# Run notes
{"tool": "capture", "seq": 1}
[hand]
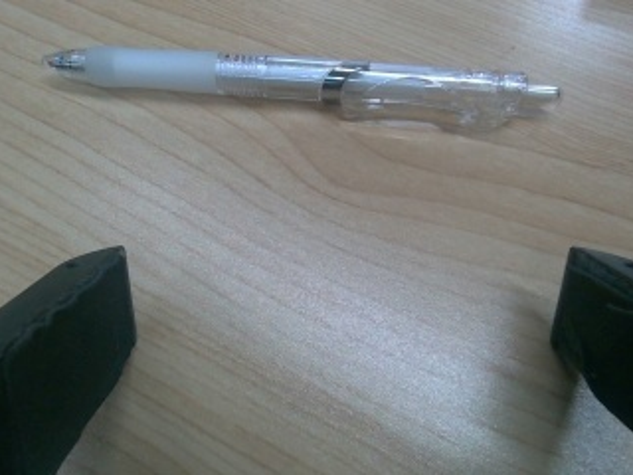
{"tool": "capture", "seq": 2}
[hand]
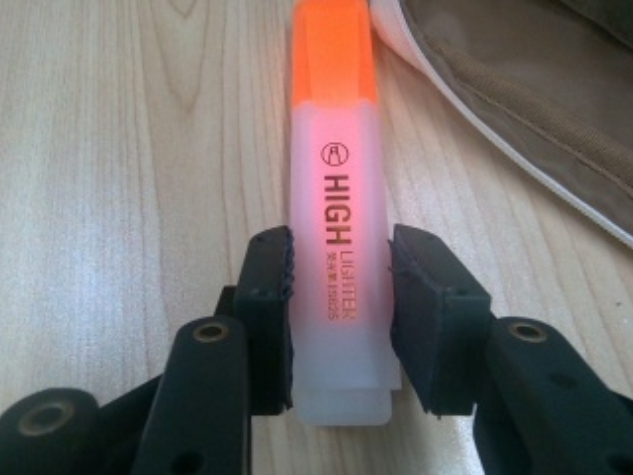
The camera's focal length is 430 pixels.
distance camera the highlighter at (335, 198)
0.095 m.
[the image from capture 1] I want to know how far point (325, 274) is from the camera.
0.105 m.
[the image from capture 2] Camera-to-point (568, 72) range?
0.125 m.
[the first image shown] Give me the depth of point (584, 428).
0.091 m.
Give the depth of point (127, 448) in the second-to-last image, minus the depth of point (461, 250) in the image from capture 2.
-0.031 m.
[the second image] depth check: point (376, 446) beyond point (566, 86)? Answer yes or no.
No.
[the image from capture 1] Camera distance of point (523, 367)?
0.096 m.
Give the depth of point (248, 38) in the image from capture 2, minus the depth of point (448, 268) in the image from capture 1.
0.038 m.
